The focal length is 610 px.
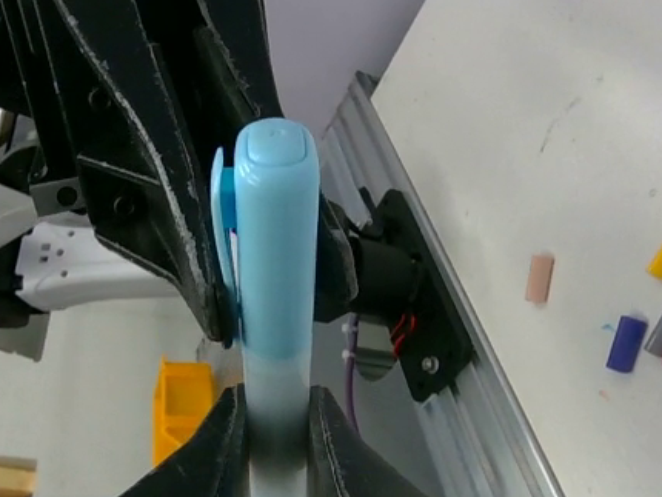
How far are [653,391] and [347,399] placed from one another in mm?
296

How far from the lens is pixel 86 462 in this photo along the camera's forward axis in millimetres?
2040

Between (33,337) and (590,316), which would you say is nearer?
(590,316)

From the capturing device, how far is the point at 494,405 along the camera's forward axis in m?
0.419

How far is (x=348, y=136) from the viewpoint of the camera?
70.1 centimetres

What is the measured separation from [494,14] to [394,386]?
322 millimetres

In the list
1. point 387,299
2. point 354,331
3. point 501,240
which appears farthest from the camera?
point 354,331

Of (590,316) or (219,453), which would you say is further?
(590,316)

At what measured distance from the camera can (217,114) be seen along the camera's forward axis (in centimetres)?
14.7

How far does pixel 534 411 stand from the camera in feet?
1.283

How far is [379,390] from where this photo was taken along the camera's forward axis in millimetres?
547

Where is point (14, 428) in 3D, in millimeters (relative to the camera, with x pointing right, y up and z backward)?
(-1108, -630, -2007)

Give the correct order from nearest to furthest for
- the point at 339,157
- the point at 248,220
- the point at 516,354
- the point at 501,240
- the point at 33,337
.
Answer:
1. the point at 248,220
2. the point at 516,354
3. the point at 501,240
4. the point at 339,157
5. the point at 33,337

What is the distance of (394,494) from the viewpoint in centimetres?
8.0

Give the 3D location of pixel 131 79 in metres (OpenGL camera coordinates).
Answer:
(-0.042, 0.036, -0.126)

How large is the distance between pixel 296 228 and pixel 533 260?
0.352 metres

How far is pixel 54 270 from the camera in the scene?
0.453m

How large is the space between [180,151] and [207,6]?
36 mm

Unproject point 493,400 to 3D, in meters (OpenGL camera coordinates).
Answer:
(0.111, -0.105, -0.422)

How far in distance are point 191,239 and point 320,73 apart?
0.619 meters

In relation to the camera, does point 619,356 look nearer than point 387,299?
Yes

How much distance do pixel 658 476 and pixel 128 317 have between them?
243.6 cm

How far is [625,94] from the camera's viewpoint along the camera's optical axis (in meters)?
0.384
